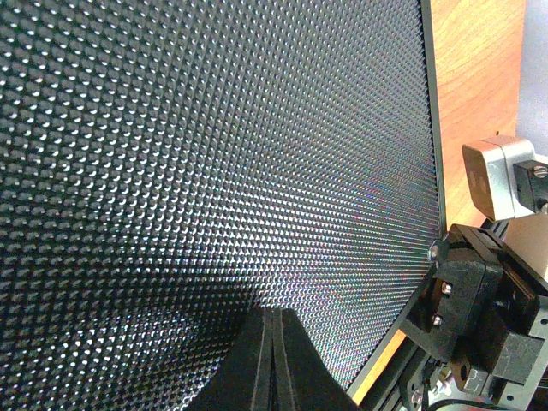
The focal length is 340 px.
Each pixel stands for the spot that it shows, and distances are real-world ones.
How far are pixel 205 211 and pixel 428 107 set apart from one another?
109mm

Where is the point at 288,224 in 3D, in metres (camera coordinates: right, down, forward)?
(0.005, 0.005, 0.092)

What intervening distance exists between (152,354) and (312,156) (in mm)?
63

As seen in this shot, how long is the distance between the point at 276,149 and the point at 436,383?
1.294 ft

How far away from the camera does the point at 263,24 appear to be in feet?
0.248

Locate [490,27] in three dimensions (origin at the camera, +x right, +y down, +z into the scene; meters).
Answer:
(0.204, -0.167, 0.308)

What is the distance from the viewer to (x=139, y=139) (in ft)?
0.200

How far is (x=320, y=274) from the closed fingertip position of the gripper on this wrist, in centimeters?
2.3

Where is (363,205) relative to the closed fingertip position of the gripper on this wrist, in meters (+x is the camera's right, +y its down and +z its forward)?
(0.032, -0.035, 0.021)

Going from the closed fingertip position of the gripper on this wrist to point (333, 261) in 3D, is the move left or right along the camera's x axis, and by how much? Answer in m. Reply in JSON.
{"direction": "right", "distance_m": 0.020}

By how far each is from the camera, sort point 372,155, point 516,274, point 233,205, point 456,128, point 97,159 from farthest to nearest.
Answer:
point 456,128
point 516,274
point 372,155
point 233,205
point 97,159

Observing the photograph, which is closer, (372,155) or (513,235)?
(372,155)

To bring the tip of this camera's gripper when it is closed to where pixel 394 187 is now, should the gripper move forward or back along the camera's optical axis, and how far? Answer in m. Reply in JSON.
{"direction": "forward", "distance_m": 0.034}

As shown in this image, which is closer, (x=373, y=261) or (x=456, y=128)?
(x=373, y=261)

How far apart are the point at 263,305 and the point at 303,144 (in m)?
0.046

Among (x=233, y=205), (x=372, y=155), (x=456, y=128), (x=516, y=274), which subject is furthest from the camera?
(x=456, y=128)

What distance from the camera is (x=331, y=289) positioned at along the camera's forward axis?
11.3 centimetres

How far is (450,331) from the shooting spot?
0.189m

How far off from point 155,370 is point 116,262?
0.092 feet

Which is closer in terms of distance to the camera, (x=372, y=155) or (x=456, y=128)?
(x=372, y=155)

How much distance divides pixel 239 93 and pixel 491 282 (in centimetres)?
17.2

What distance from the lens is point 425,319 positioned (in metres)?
0.198

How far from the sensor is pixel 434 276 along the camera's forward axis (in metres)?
0.186

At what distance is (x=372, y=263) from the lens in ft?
0.417

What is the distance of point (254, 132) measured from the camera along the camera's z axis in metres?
0.079

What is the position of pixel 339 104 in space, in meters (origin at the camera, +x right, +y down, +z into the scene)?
(0.020, -0.030, 0.098)

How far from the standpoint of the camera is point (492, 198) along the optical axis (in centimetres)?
17.8
